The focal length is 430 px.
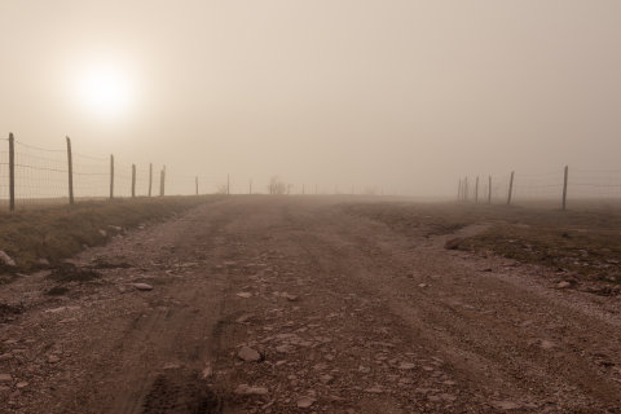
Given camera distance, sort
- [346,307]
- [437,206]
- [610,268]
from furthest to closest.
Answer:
[437,206] → [610,268] → [346,307]

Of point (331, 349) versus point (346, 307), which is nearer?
point (331, 349)

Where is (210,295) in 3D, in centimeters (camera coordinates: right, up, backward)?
(-188, -167, -783)

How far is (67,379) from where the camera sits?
4551mm

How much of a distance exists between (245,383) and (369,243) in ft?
32.4

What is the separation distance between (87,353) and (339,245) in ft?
30.0

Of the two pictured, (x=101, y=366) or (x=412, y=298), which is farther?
(x=412, y=298)

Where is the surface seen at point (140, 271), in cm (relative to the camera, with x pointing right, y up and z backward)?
(-394, -149, -963)

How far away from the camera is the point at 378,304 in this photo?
24.7ft

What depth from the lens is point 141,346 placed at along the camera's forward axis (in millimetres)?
5501

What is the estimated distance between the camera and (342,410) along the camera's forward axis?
4089mm

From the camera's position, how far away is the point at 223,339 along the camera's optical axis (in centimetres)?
582

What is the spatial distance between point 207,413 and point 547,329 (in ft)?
17.0

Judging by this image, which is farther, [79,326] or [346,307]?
[346,307]

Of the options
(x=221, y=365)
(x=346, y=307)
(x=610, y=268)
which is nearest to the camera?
(x=221, y=365)

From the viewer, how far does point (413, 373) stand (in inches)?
194

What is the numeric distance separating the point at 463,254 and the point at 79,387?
1081 cm

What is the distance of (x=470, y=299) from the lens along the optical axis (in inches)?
316

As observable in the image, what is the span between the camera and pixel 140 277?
903cm

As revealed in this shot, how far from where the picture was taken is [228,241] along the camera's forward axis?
13.6 metres

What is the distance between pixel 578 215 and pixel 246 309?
25.9 m

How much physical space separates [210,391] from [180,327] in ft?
6.51

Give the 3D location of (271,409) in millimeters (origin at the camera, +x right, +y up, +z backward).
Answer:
(-394, -2019, -4125)
